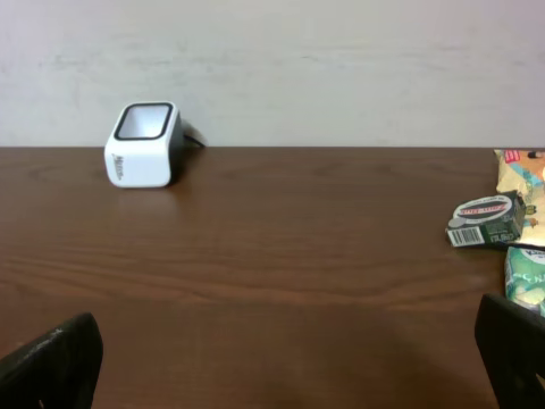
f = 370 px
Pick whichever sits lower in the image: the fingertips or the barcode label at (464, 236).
The fingertips

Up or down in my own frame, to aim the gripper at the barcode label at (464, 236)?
Down

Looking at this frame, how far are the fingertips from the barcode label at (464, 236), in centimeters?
Approximately 32.5 cm

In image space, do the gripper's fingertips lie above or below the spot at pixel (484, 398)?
Above

